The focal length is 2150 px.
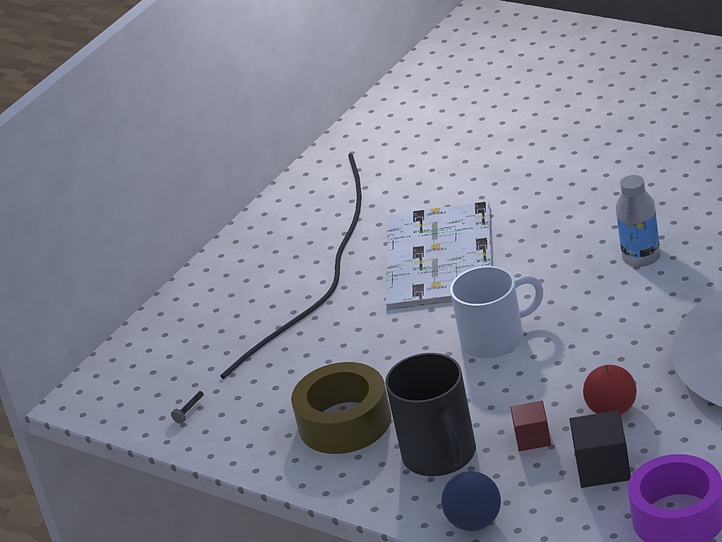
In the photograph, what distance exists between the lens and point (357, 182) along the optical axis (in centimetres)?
302.0

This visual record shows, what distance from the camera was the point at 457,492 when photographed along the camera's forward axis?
238.2 centimetres

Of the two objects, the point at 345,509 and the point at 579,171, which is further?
the point at 579,171

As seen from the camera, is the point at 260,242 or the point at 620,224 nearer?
the point at 620,224

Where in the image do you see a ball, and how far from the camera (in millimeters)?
[471, 501], 2376 millimeters

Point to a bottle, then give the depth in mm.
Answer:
[637, 223], 2718 mm

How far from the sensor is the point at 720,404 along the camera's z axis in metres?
2.486

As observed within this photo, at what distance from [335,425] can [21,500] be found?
149.4 centimetres

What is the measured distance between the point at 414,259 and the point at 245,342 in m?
0.253

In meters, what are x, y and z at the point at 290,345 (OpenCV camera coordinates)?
(-0.091, 0.095, 2.755)

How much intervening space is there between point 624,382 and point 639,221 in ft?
0.955

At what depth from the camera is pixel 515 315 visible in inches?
104.31

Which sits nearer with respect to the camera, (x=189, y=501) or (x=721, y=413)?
(x=721, y=413)

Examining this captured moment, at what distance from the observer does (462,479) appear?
7.844 ft

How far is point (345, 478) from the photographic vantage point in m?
2.528

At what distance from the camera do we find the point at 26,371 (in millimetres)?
2719

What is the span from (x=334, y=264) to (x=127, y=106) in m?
0.350

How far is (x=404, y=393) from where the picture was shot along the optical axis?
8.286 feet

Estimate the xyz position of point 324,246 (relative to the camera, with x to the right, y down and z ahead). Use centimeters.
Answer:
(-4.9, -3.3, 292.0)
